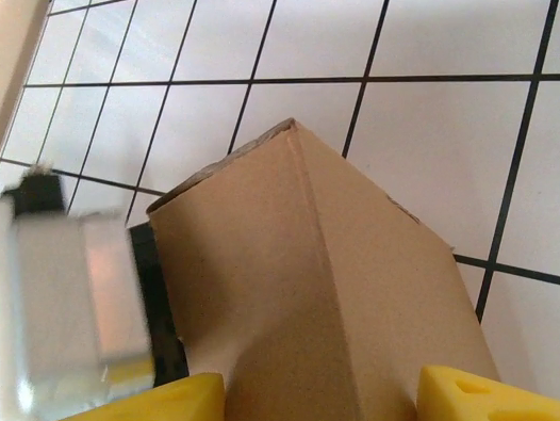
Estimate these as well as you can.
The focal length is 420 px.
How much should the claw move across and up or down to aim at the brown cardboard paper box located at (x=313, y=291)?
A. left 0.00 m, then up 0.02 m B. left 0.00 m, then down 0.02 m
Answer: A
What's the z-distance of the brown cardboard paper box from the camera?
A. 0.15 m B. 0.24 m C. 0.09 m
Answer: C
